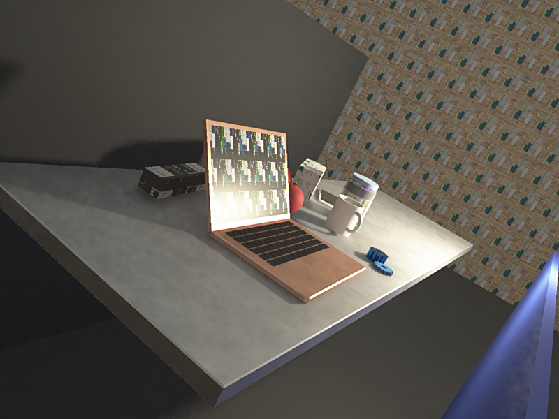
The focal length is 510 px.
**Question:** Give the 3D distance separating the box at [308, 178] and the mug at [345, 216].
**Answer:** 0.6 ft

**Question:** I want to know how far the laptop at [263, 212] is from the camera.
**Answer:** 3.4 ft

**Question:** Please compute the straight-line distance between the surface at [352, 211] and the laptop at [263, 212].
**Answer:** 1.0 ft

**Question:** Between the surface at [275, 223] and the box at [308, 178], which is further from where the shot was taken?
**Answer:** the box at [308, 178]

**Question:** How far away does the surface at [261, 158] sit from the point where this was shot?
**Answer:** 3.4 ft

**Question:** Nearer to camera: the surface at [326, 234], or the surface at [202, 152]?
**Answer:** the surface at [326, 234]

